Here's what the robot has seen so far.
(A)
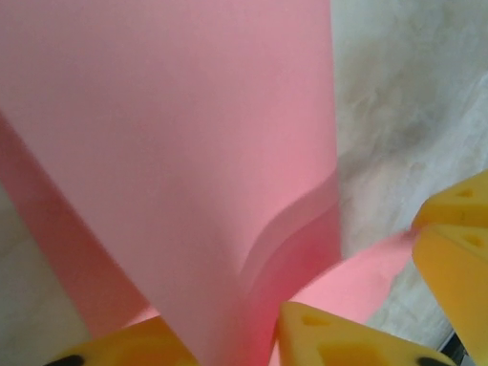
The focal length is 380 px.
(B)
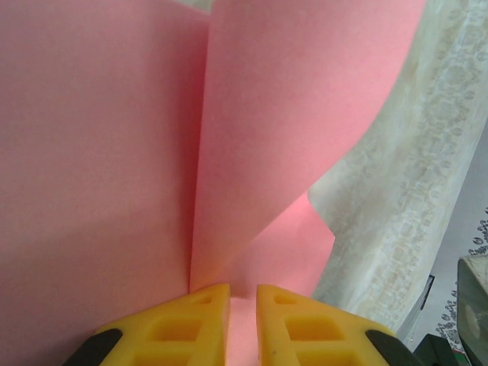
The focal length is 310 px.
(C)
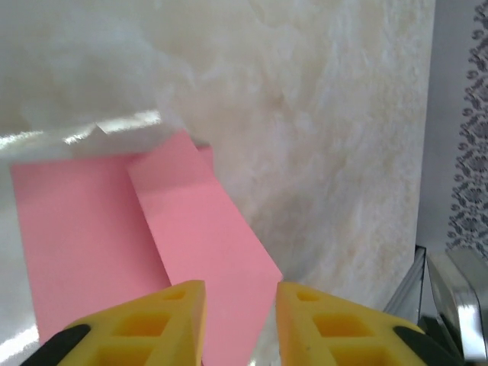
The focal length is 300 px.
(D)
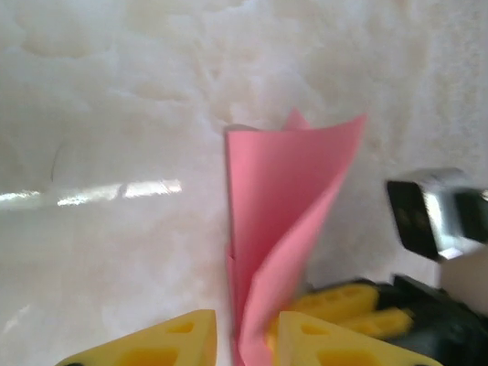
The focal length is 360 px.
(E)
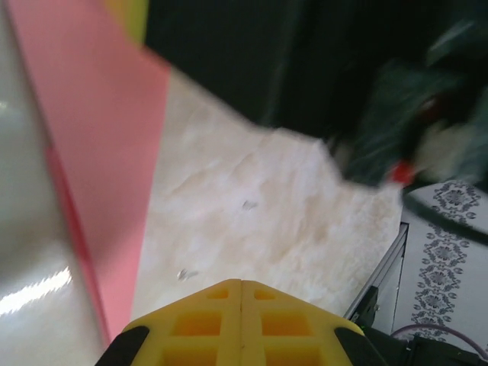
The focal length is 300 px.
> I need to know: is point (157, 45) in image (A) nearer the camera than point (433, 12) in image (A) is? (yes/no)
Yes
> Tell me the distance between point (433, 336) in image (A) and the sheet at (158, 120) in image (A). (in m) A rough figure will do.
0.36m
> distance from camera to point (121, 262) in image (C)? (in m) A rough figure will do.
0.14m
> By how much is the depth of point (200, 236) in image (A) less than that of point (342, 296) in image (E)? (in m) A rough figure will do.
0.26m
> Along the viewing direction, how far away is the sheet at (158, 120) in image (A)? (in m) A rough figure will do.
0.08m
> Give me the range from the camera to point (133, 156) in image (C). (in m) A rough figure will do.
0.14m
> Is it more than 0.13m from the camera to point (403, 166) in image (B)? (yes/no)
Yes
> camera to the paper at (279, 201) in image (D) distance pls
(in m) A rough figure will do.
0.19m
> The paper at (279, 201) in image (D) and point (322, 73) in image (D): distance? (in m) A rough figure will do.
0.09m
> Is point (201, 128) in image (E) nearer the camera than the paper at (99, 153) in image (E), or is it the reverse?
The paper at (99, 153) in image (E)
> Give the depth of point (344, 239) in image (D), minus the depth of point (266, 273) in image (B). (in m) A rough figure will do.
0.15m
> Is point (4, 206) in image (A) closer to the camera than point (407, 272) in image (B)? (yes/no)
Yes
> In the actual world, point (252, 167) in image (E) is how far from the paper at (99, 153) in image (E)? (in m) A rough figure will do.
0.09m
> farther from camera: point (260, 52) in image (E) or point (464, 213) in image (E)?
Point (464, 213) in image (E)
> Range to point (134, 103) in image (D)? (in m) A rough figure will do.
0.13m
